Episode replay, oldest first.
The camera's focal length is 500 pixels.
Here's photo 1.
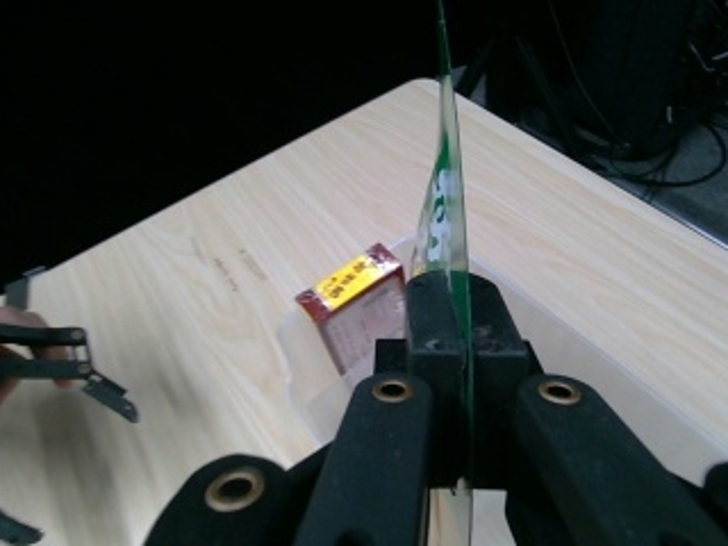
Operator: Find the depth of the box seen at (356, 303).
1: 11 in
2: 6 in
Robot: 1
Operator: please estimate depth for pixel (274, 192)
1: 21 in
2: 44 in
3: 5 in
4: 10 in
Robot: 1
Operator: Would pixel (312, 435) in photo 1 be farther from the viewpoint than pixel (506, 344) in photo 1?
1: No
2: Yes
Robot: 2
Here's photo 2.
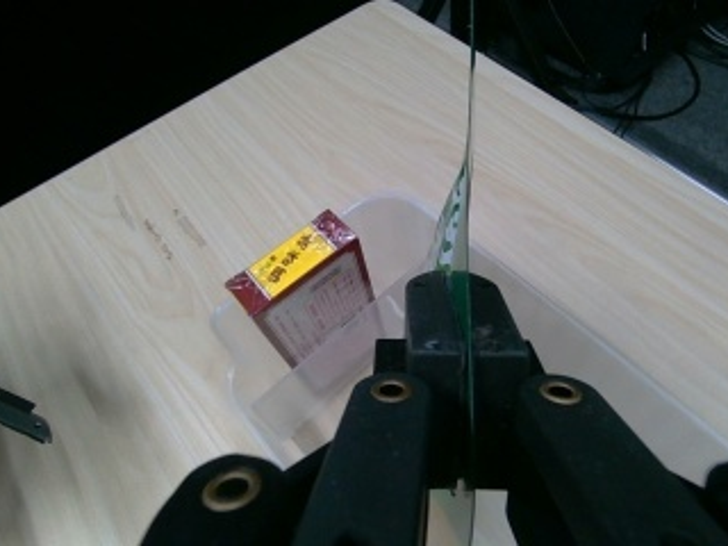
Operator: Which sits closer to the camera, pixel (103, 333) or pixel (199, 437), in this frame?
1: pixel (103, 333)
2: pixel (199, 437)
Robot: 2
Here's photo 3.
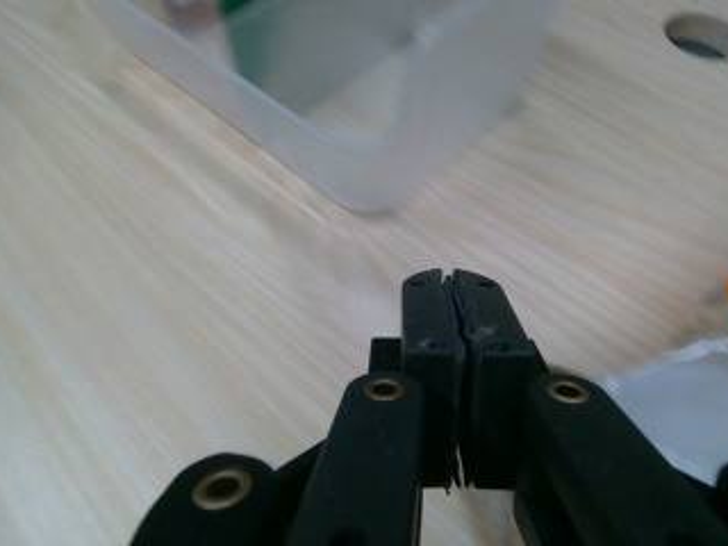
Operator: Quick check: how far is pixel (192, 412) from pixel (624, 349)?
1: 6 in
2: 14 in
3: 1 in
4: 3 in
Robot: 1
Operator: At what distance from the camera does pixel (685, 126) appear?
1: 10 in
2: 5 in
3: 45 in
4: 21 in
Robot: 1
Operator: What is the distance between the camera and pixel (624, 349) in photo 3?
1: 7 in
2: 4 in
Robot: 1
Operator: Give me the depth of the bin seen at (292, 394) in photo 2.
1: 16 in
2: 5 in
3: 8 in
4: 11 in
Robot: 4
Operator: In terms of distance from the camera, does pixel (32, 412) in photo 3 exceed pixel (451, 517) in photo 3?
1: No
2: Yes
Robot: 2
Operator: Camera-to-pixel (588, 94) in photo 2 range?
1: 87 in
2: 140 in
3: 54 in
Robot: 3
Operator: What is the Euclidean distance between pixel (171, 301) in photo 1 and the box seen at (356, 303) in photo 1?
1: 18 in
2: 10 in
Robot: 2
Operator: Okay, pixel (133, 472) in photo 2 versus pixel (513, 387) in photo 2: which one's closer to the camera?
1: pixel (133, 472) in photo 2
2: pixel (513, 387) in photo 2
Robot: 2
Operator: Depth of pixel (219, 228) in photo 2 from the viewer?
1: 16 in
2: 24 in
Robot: 1
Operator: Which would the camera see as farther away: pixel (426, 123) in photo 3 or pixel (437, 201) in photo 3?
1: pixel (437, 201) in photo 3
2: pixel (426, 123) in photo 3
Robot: 1
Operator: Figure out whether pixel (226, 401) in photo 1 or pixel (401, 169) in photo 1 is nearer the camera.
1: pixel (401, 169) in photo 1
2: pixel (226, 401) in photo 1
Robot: 2
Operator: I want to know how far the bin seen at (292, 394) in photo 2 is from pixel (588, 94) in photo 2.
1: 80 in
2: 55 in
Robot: 2
